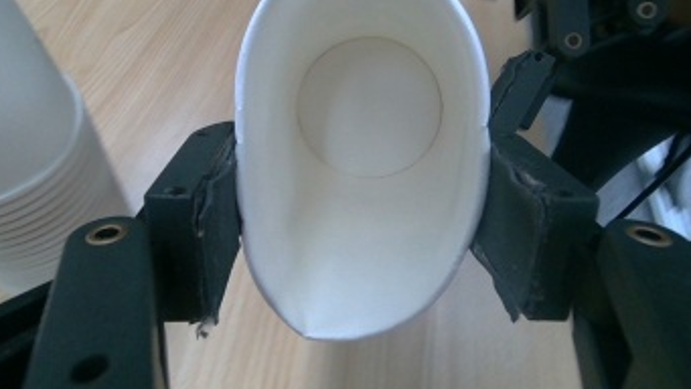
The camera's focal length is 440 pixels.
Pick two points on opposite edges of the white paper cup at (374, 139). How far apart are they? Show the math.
Real size ≈ 5.6 cm
Endpoints: (238, 144), (487, 136)
Size in the image = sqrt((487 - 238)^2 + (144 - 136)^2) = 249 px
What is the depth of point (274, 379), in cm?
21.4
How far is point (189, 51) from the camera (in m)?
0.329
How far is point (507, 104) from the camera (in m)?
0.135
